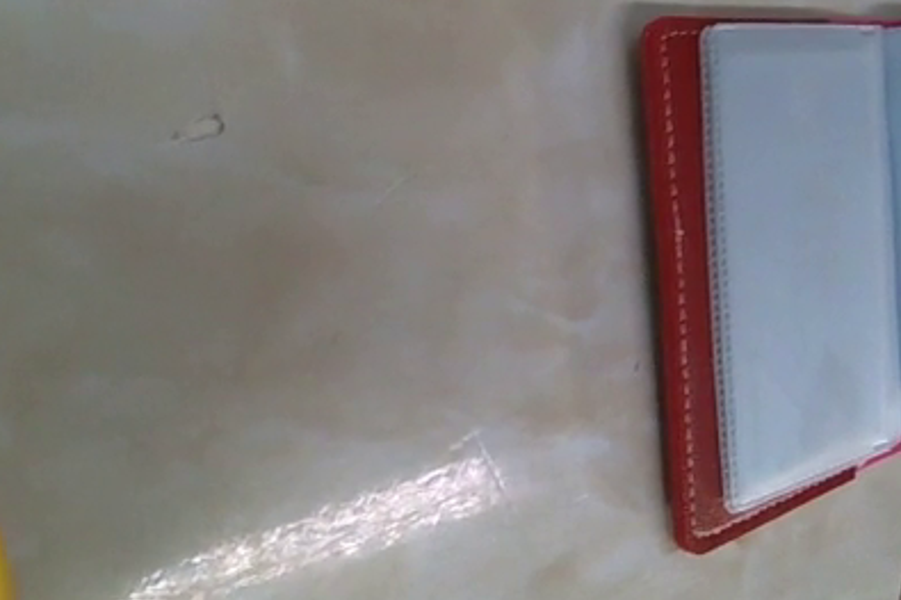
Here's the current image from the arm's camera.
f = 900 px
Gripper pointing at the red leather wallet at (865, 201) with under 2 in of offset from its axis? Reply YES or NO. NO
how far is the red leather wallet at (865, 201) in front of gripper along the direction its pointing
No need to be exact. 11 cm
